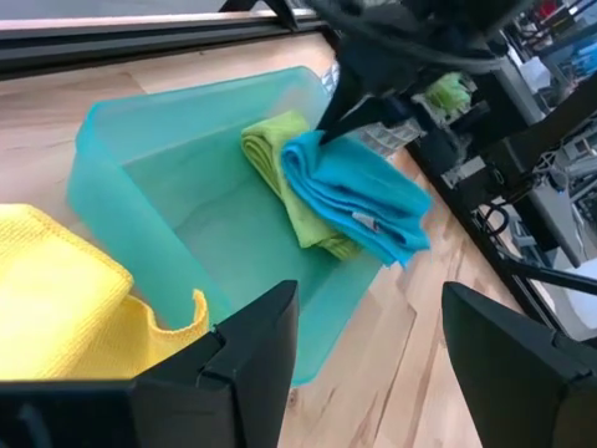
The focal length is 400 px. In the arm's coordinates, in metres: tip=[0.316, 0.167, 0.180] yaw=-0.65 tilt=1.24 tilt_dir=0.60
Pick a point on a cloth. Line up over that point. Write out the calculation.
Cloth: pixel (39, 316)
Spot straight below the gripper: (123, 440)
Offset right in the image ~ -0.063 m
Offset up in the image ~ 0.031 m
Image right, in the arm's axes = (cos(yaw), sin(yaw)) = (cos(-0.65), sin(-0.65)) = (0.796, -0.605)
Image up, in the arm's axes = (-sin(yaw), cos(yaw)) = (0.605, 0.796)
Move = offset right * image right + offset up * image up = -0.063 * (0.796, -0.605) + 0.031 * (0.605, 0.796) = (-0.031, 0.063) m
Target = tip + move = (0.316, 0.167) + (-0.031, 0.063) = (0.285, 0.230) m
Length of the move = sqrt((-0.031)**2 + 0.063**2) = 0.070 m
Lined up before the move (within 0.02 m)? 0.070 >= 0.02, so no
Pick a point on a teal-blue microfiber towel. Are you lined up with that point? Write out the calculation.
Teal-blue microfiber towel: pixel (360, 193)
Spot straight below the gripper: (123, 440)
Offset right in the image ~ 0.103 m
Offset up in the image ~ 0.204 m
Image right, in the arm's axes = (cos(yaw), sin(yaw)) = (cos(-0.65), sin(-0.65)) = (0.796, -0.605)
Image up, in the arm's axes = (-sin(yaw), cos(yaw)) = (0.605, 0.796)
Move = offset right * image right + offset up * image up = 0.103 * (0.796, -0.605) + 0.204 * (0.605, 0.796) = (0.205, 0.100) m
Target = tip + move = (0.316, 0.167) + (0.205, 0.100) = (0.521, 0.267) m
Length of the move = sqrt(0.205**2 + 0.100**2) = 0.228 m
Lined up (within 0.02 m)? 0.228 >= 0.02, so no
